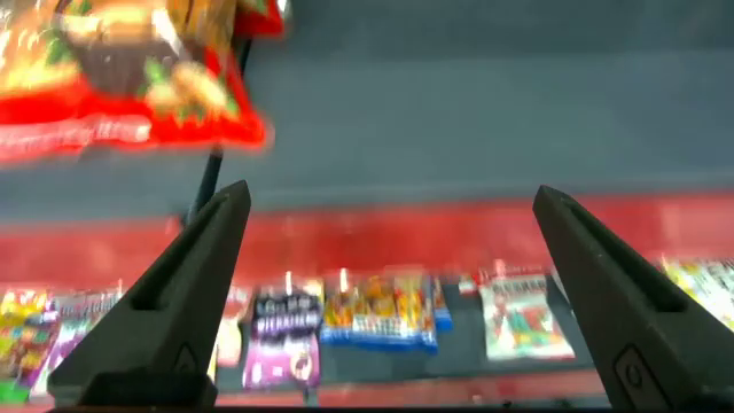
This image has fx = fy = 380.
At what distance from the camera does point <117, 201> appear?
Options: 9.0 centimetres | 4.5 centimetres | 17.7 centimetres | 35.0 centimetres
17.7 centimetres
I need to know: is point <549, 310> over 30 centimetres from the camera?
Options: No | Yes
Yes
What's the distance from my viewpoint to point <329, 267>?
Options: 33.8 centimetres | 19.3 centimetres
19.3 centimetres
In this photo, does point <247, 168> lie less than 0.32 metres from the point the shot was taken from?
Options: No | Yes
Yes
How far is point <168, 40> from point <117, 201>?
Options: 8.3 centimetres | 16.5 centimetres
8.3 centimetres
